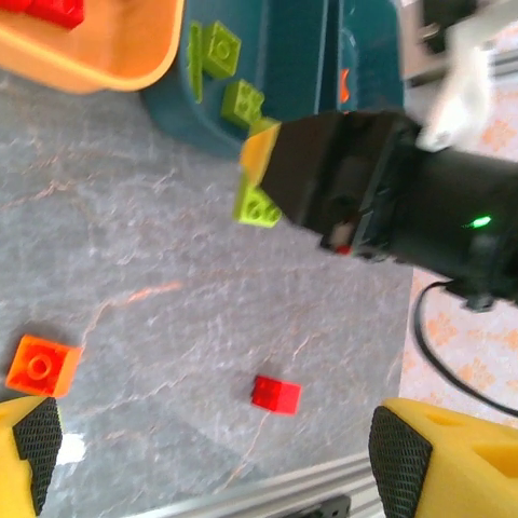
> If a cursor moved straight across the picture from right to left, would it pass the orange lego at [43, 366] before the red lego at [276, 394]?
No.
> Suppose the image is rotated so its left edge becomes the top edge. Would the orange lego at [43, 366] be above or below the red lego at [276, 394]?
Above.
